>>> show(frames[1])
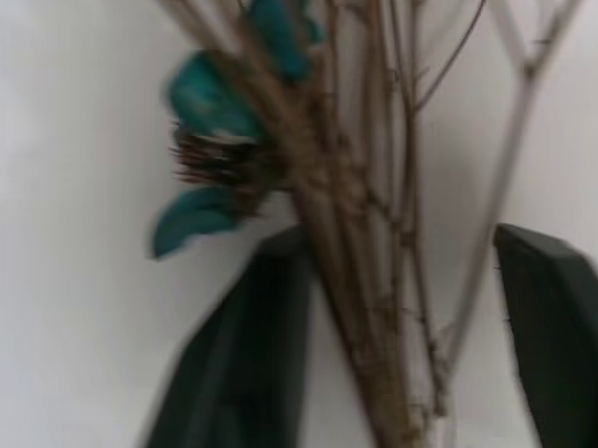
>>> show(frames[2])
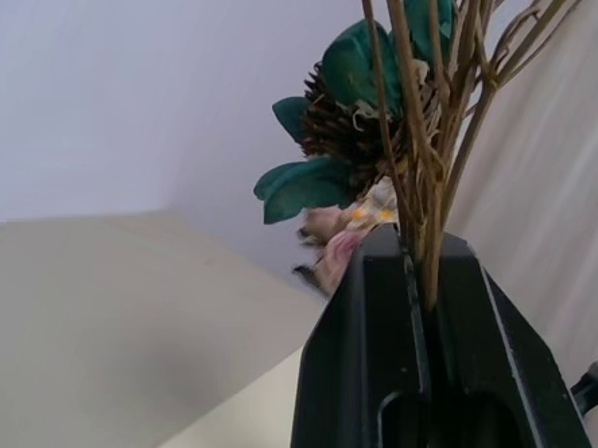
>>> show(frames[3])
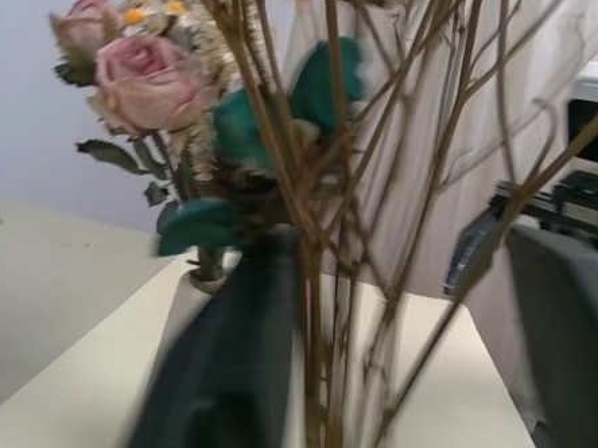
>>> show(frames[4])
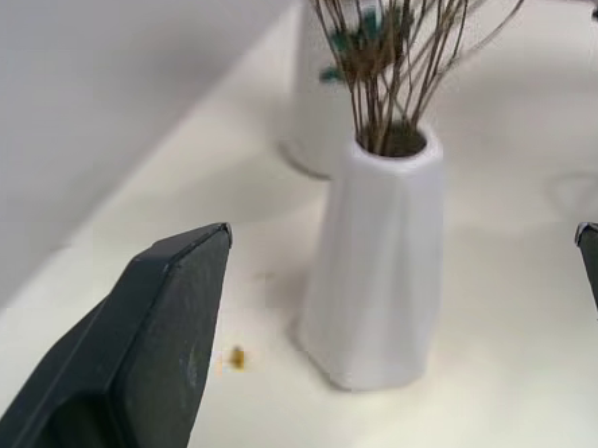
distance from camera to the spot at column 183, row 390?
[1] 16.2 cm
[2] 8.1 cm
2
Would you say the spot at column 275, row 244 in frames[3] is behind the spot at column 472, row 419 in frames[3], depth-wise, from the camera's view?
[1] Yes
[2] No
2
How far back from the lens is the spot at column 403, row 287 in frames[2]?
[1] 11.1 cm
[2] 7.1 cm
2
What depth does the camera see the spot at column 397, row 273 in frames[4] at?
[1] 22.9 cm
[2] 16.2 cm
1
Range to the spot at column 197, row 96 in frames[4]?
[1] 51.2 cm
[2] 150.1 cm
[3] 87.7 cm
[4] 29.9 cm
1
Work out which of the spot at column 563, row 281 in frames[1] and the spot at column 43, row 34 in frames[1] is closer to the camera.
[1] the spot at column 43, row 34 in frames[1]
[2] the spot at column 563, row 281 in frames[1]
2
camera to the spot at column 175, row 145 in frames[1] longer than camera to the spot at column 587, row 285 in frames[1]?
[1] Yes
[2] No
1
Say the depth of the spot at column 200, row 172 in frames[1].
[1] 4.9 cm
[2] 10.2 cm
2
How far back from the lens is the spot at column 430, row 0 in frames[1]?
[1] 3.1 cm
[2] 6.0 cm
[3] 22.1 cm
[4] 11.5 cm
4
